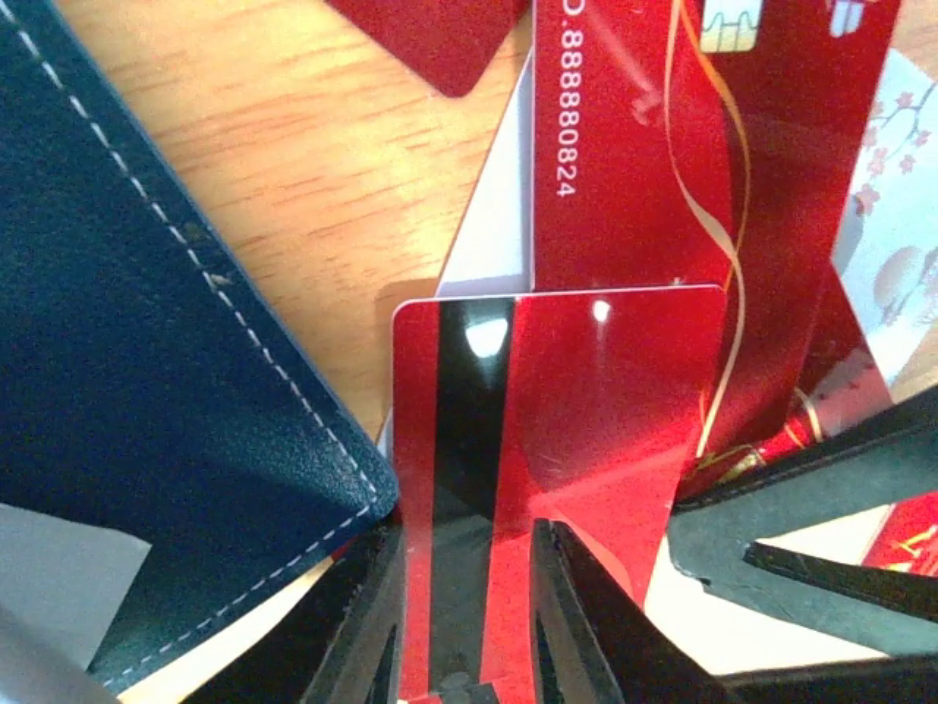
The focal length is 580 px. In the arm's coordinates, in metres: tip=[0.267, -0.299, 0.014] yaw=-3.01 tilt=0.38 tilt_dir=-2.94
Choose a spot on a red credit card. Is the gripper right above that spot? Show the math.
Red credit card: pixel (545, 407)
Going straight down, the gripper lands at: (459, 535)
Offset right in the image ~ 0.014 m
Offset up in the image ~ 0.024 m
Image right, in the arm's axes = (cos(yaw), sin(yaw)) = (cos(-3.01), sin(-3.01)) = (-0.991, -0.131)
Image up, in the arm's axes = (-sin(yaw), cos(yaw)) = (0.131, -0.991)
Move = offset right * image right + offset up * image up = 0.014 * (-0.991, -0.131) + 0.024 * (0.131, -0.991) = (-0.011, -0.026) m
New position = tip + move = (0.267, -0.299) + (-0.011, -0.026) = (0.256, -0.325) m
Distance to move = sqrt((-0.011)**2 + (-0.026)**2) = 0.028 m
Lined up (within 0.02 m)? 0.028 >= 0.02, so no
